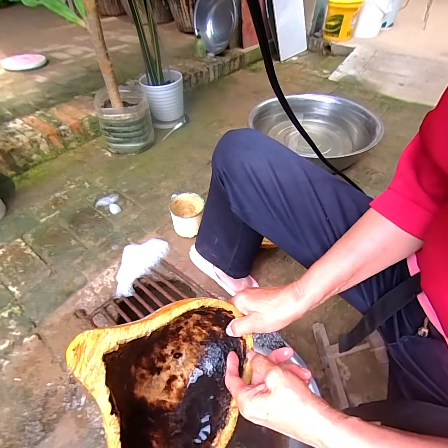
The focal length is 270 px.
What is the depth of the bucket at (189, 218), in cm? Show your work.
Edge pixels: (186, 192), (186, 238)
Real span ≈ 15.5 cm
Apparent span = 238 - 192 = 46 px
Distance = focal length * real span / apparent span = 270 * 15.5 / 46 = 91.0 cm
